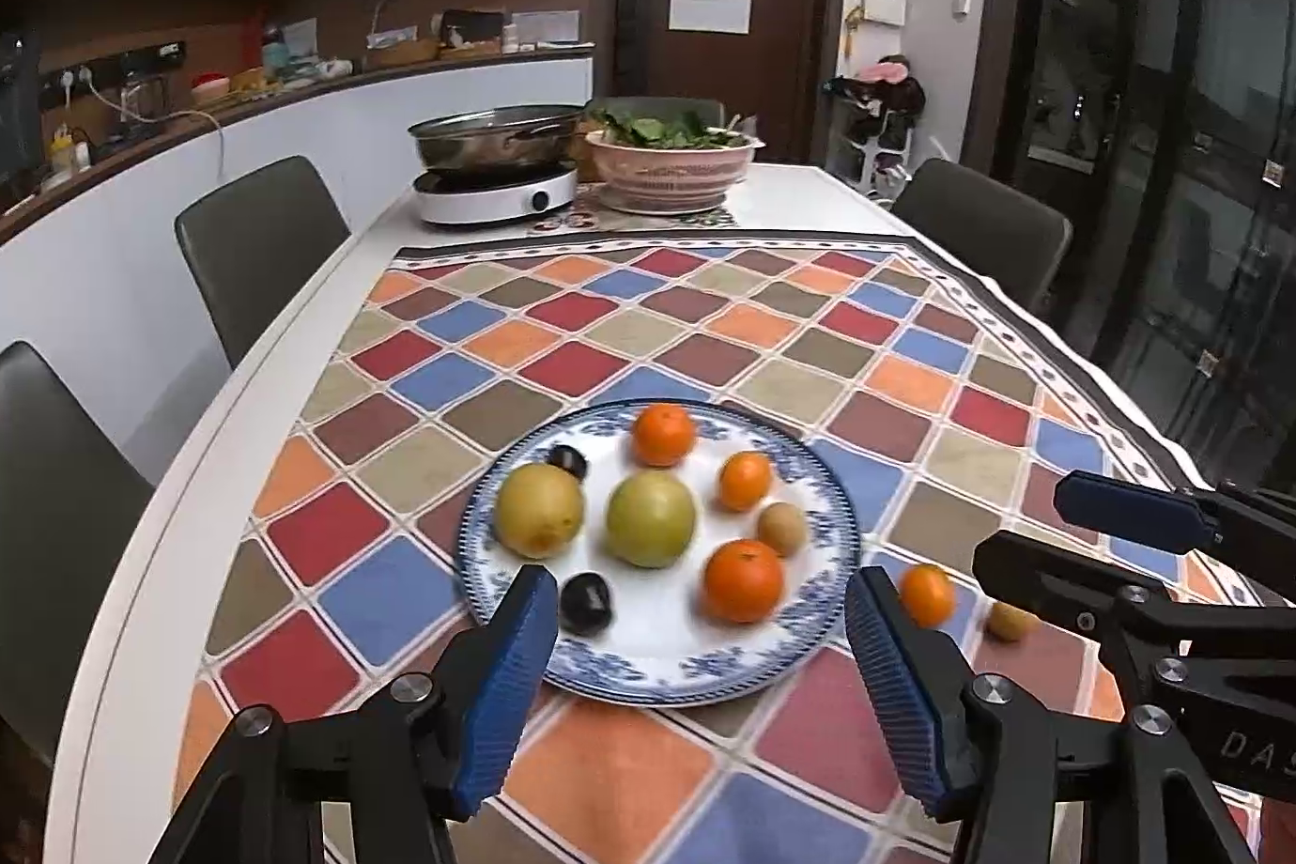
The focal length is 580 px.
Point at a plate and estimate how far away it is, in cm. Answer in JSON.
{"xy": [658, 654], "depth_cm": 24.7}
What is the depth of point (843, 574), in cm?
28.1
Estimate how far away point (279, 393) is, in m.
0.40
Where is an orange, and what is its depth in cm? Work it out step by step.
Position in the image: (742, 573)
Endpoints: (743, 540), (743, 623)
Size in pixels = 623 - 540 = 83 px
Physical size ≈ 3.9 cm
Distance from the camera = focal length × physical size / size in pixels = 580 × 3.9 / 83 = 27.3 cm
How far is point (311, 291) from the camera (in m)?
0.56
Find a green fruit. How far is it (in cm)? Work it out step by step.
Position in the image: (653, 514)
Endpoints: (651, 470), (651, 567)
Size in pixels = 567 - 470 = 97 px
Physical size ≈ 4.8 cm
Distance from the camera = focal length × physical size / size in pixels = 580 × 4.8 / 97 = 28.7 cm
